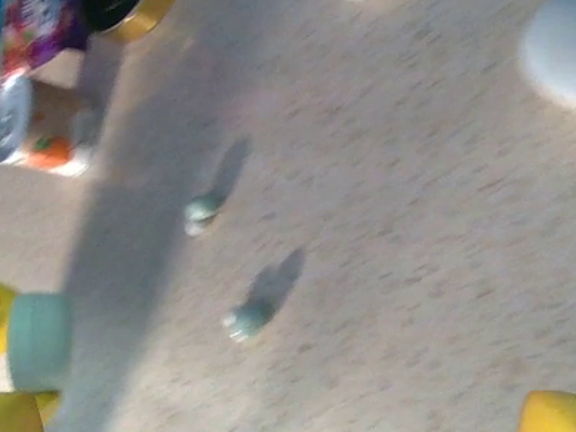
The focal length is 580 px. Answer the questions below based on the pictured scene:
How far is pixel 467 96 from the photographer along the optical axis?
248 mm

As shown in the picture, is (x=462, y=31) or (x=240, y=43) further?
(x=240, y=43)

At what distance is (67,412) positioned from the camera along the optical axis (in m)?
0.449

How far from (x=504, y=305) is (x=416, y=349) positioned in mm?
43

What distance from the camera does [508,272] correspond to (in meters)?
0.226

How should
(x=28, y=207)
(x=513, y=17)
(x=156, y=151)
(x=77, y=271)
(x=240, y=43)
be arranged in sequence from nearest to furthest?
(x=513, y=17), (x=240, y=43), (x=156, y=151), (x=77, y=271), (x=28, y=207)

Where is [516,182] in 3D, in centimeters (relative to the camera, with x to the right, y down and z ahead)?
(8.9, -1.3, 22.9)

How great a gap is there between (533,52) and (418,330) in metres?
0.119

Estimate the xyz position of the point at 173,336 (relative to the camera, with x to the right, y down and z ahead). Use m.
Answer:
(-0.072, 0.076, 0.367)

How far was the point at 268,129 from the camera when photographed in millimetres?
333

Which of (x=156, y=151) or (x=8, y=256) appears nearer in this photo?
(x=156, y=151)

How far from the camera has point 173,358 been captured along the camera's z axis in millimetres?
365

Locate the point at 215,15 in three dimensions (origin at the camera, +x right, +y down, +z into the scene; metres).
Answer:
(-0.049, -0.135, 0.385)

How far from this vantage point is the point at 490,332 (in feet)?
0.747

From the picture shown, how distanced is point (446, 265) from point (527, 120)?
6.6 centimetres

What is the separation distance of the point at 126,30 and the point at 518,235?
1.125 ft

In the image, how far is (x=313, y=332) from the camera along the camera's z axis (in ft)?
0.947

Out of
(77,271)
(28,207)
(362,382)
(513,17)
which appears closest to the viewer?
(513,17)

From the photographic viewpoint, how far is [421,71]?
0.266 m

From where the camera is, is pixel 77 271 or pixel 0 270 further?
pixel 0 270

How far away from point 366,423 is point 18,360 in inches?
6.11

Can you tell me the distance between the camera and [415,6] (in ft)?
0.899

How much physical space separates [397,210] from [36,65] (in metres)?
0.430
